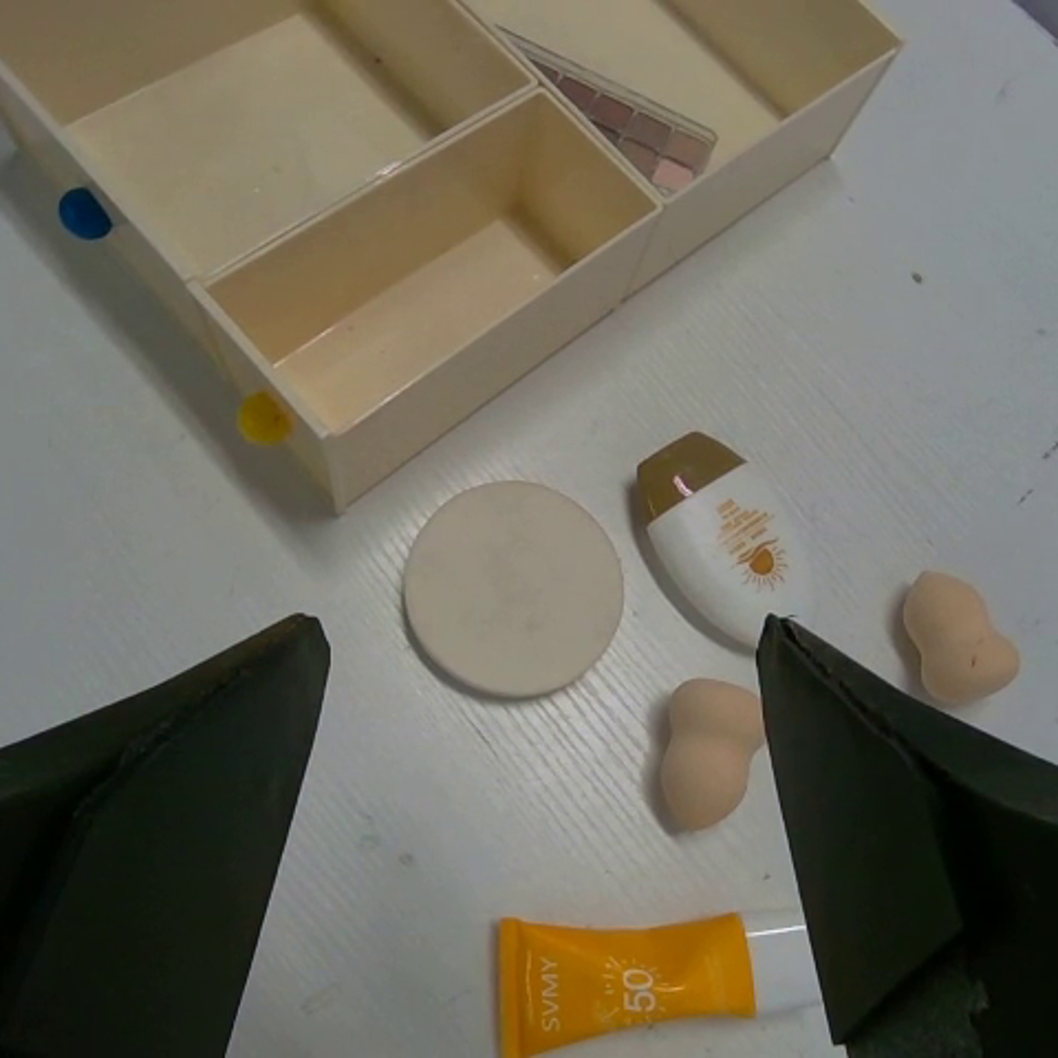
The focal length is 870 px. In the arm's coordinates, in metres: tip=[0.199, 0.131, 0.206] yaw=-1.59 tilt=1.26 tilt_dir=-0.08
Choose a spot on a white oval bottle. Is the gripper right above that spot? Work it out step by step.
White oval bottle: at (721, 530)
Where the gripper would land: (462, 763)
Gap right in the picture ≈ 0.098 m
Gap up in the picture ≈ 0.094 m
Picture right, in the arm's axes = (cos(yaw), sin(yaw)) = (cos(-1.59), sin(-1.59)) = (-0.019, -1.000)
Picture up, in the arm's axes = (-sin(yaw), cos(yaw)) = (1.000, -0.019)
Move = gap right × picture right + gap up × picture up = 0.098 × (-0.019, -1.000) + 0.094 × (1.000, -0.019) = (0.092, -0.100) m
New position = tip + move = (0.199, 0.131) + (0.092, -0.100) = (0.291, 0.031) m
Length of the move = √(0.092² + (-0.100)²) = 0.136 m
Lined up (within 0.02 m)? 0.136 ≥ 0.02, so no
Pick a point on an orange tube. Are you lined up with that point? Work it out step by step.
Orange tube: at (574, 986)
Where the gripper would land: (462, 763)
Gap right in the picture ≈ 0.040 m
Gap up in the picture ≈ -0.074 m
Picture right, in the arm's axes = (cos(yaw), sin(yaw)) = (cos(-1.59), sin(-1.59)) = (-0.019, -1.000)
Picture up, in the arm's axes = (-sin(yaw), cos(yaw)) = (1.000, -0.019)
Move = gap right × picture right + gap up × picture up = 0.040 × (-0.019, -1.000) + (-0.074) × (1.000, -0.019) = (-0.075, -0.039) m
New position = tip + move = (0.199, 0.131) + (-0.075, -0.039) = (0.124, 0.092) m
Length of the move = √((-0.075)² + (-0.039)²) = 0.085 m
Lined up (within 0.02 m)? 0.085 ≥ 0.02, so no
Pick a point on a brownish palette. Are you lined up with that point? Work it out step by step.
Brownish palette: at (668, 148)
Where the gripper would land: (462, 763)
Gap right in the picture ≈ 0.084 m
Gap up in the picture ≈ 0.303 m
Picture right, in the arm's axes = (cos(yaw), sin(yaw)) = (cos(-1.59), sin(-1.59)) = (-0.019, -1.000)
Picture up, in the arm's axes = (-sin(yaw), cos(yaw)) = (1.000, -0.019)
Move = gap right × picture right + gap up × picture up = 0.084 × (-0.019, -1.000) + 0.303 × (1.000, -0.019) = (0.301, -0.090) m
New position = tip + move = (0.199, 0.131) + (0.301, -0.090) = (0.500, 0.041) m
Length of the move = √(0.301² + (-0.090)²) = 0.314 m
Lined up (within 0.02 m)? 0.314 ≥ 0.02, so no
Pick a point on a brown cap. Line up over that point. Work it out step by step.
Brown cap: at (693, 461)
Where the gripper would land: (462, 763)
Gap right in the picture ≈ 0.088 m
Gap up in the picture ≈ 0.125 m
Picture right, in the arm's axes = (cos(yaw), sin(yaw)) = (cos(-1.59), sin(-1.59)) = (-0.019, -1.000)
Picture up, in the arm's axes = (-sin(yaw), cos(yaw)) = (1.000, -0.019)
Move = gap right × picture right + gap up × picture up = 0.088 × (-0.019, -1.000) + 0.125 × (1.000, -0.019) = (0.123, -0.090) m
New position = tip + move = (0.199, 0.131) + (0.123, -0.090) = (0.322, 0.041) m
Length of the move = √(0.123² + (-0.090)²) = 0.152 m
Already lined up (within 0.02 m)? 0.152 ≥ 0.02, so no
